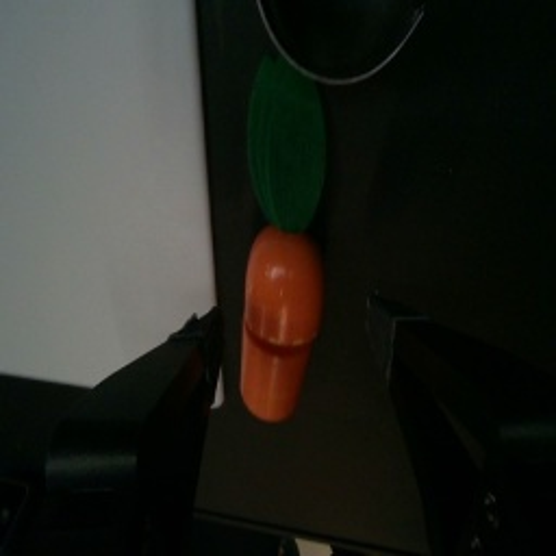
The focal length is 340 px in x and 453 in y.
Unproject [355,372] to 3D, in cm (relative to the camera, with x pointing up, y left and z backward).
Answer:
(-4.2, -4.4, -20.0)

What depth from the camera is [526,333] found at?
169 mm

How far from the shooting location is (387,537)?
253mm

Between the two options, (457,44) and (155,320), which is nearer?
(457,44)

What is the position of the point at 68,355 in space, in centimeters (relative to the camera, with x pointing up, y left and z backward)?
(-4.2, 15.2, -24.3)

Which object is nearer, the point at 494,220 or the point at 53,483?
the point at 53,483

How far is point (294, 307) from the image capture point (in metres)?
0.156

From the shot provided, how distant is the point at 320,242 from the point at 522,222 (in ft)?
0.297

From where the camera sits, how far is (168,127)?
165 mm

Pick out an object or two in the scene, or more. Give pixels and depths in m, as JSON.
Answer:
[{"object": "white board", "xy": [98, 185], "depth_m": 0.185}, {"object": "carrot", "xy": [283, 331], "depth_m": 0.158}]

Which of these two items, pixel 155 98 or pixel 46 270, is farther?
pixel 46 270

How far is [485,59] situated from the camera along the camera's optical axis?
0.131 meters

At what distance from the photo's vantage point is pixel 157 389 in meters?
0.085

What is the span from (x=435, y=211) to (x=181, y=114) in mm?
124

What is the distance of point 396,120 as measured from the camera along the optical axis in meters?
0.145

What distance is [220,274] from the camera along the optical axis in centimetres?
19.3

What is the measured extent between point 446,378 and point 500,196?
0.093 metres
